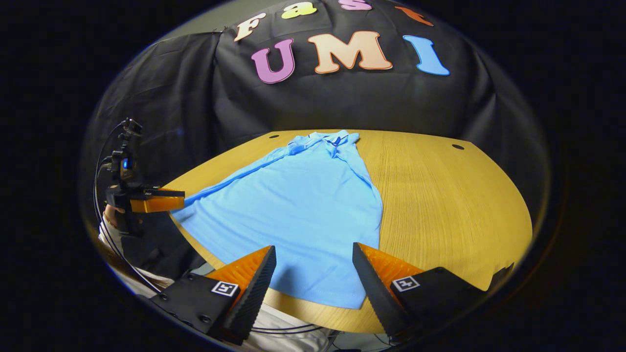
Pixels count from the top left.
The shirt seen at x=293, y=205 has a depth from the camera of 26.0 cm.
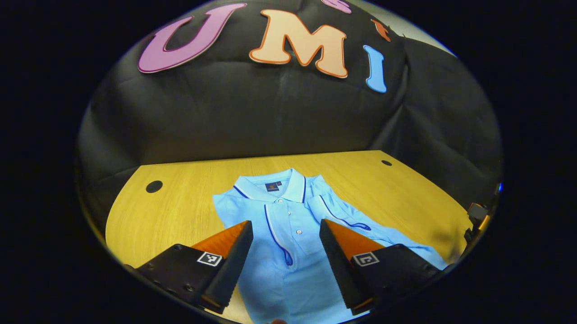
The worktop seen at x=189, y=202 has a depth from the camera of 23.5 cm.
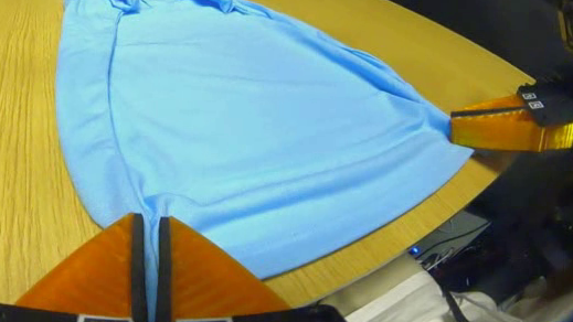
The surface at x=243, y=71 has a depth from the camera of 29.7 cm.
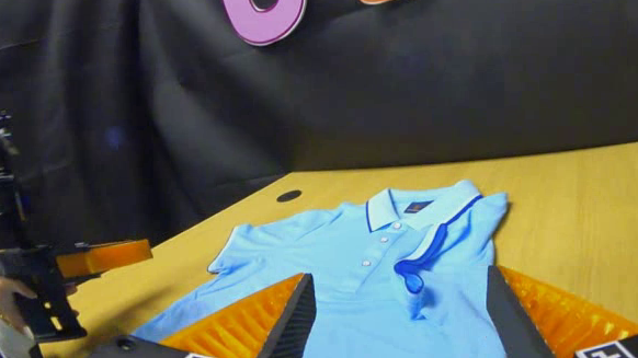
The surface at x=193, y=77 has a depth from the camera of 84.3 cm.
